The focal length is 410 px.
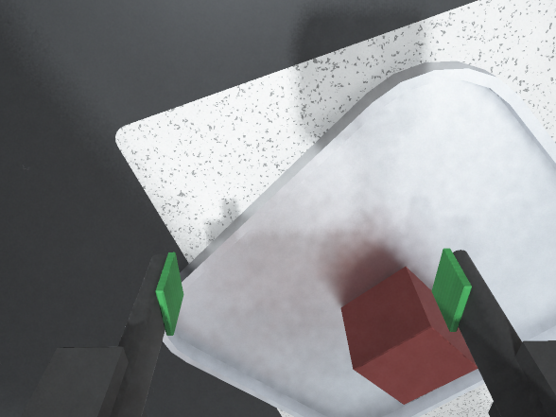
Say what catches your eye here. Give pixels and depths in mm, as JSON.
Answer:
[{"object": "block", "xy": [404, 338], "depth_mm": 242}, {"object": "tray", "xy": [379, 227], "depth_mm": 260}]

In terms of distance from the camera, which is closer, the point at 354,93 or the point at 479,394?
the point at 354,93

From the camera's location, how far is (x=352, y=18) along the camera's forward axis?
19.7cm

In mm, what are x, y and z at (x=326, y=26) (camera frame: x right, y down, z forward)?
(23, -87, 198)

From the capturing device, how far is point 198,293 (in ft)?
0.946

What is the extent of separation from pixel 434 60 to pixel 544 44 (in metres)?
0.053

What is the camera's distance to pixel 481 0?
7.62 inches

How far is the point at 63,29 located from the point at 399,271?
23.9cm

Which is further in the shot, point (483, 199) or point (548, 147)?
point (483, 199)

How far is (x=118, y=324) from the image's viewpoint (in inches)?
12.17

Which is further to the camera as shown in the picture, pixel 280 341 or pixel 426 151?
pixel 280 341

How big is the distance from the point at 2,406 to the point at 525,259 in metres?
0.448

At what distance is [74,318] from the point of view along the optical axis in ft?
0.998

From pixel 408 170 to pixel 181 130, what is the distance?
13.1 centimetres

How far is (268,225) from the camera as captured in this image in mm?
257

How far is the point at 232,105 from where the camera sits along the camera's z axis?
21.8 centimetres

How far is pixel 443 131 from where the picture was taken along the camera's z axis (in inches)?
8.88

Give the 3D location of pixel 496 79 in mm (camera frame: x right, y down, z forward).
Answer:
(105, -62, 199)
